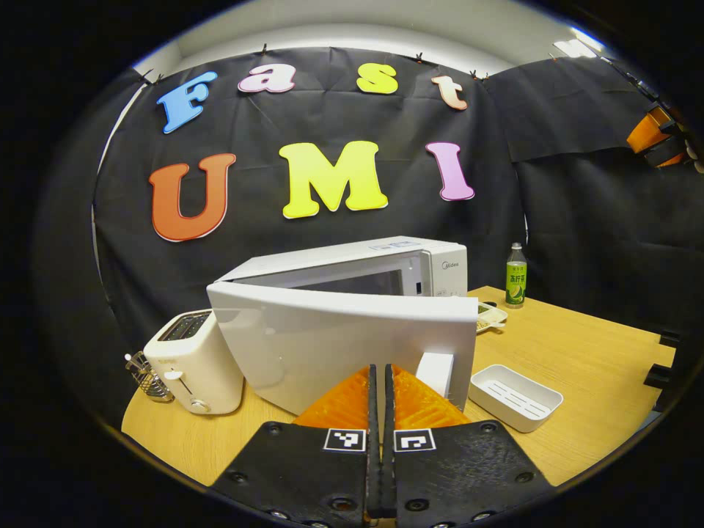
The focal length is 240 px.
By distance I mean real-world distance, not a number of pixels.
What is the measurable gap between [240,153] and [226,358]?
652 millimetres

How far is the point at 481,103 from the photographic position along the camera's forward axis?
0.77 m

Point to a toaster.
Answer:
(192, 363)

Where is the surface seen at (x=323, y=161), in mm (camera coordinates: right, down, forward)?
(-102, -377, 698)

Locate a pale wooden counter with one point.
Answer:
[581,352]

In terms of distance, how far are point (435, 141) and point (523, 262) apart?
64.1 cm

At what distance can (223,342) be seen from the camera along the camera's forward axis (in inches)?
13.89

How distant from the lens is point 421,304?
0.14 meters

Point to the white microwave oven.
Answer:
(361,268)

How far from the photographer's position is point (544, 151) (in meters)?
0.68

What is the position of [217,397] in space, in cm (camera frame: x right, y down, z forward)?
(-22.3, 23.1, 26.5)

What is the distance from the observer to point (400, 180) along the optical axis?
2.545 feet

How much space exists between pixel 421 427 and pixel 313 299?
12.6cm

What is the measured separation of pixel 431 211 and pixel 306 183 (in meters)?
0.46

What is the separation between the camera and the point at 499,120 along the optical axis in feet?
2.59

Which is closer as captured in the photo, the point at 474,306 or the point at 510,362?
the point at 474,306

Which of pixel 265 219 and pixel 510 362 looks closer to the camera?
pixel 510 362

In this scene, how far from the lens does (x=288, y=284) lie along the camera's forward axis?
0.31 m

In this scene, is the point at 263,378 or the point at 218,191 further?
the point at 218,191

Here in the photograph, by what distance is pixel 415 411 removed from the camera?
8.1cm
